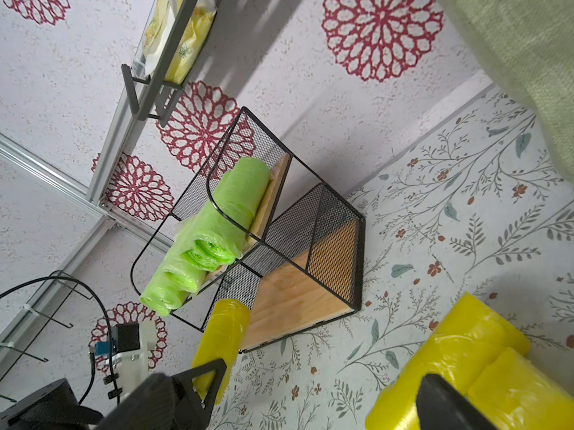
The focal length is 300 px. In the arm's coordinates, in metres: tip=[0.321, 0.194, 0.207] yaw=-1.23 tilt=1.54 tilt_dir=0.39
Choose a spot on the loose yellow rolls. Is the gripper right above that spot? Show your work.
Loose yellow rolls: pixel (469, 344)
Spot straight below the gripper: below the image
Error right in the image ~ 0.010 m
Error up in the image ~ 0.089 m
Image right, in the arm's axes = (cos(yaw), sin(yaw)) = (cos(-1.23), sin(-1.23)) = (0.334, -0.942)
Image up, in the arm's axes = (-sin(yaw), cos(yaw)) = (0.942, 0.334)
Move = error right * image right + error up * image up = 0.010 * (0.334, -0.942) + 0.089 * (0.942, 0.334) = (0.087, 0.020) m
Target = tip + move = (0.321, 0.194) + (0.087, 0.020) = (0.408, 0.214) m
Length of the move = sqrt(0.087**2 + 0.020**2) = 0.089 m
Lined up (within 0.02 m)? 0.089 >= 0.02, so no
